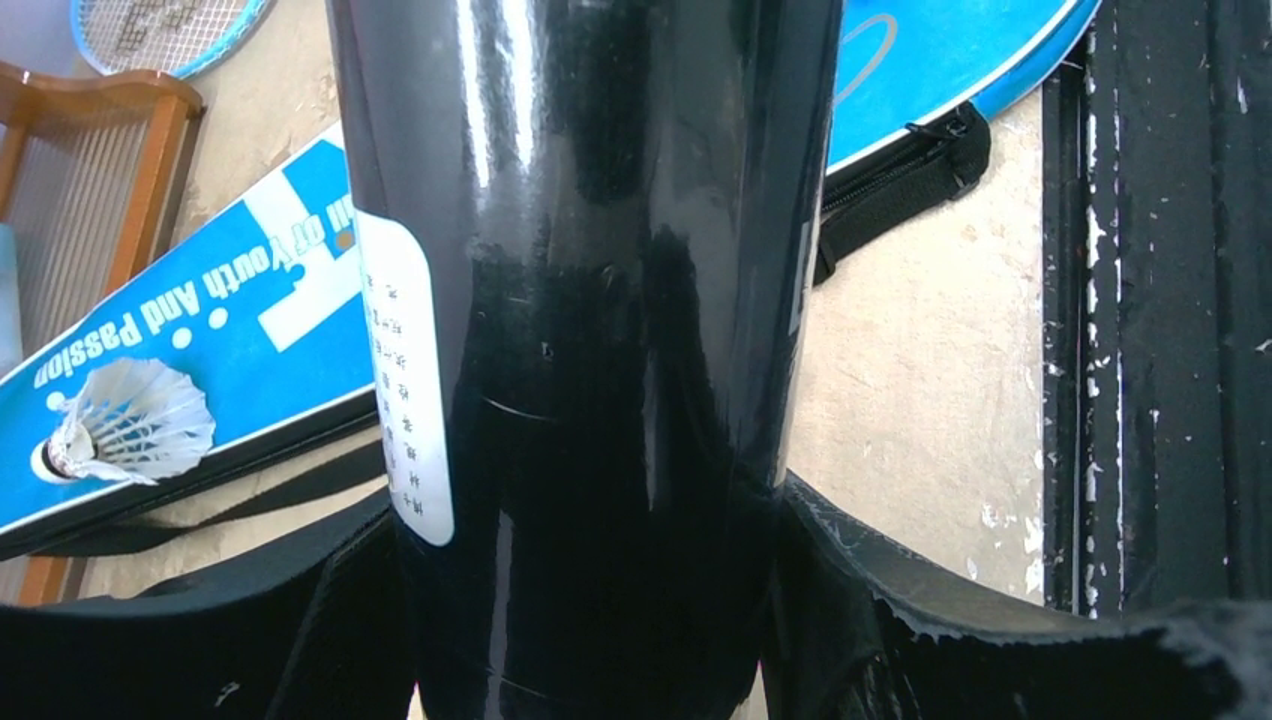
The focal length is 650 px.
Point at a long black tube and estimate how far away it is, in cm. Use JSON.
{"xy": [585, 135], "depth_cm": 6.1}
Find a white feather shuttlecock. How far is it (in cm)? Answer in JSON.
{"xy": [134, 428], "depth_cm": 32.1}
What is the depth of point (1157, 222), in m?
0.243
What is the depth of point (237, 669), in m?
0.069
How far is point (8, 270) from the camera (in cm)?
44.7
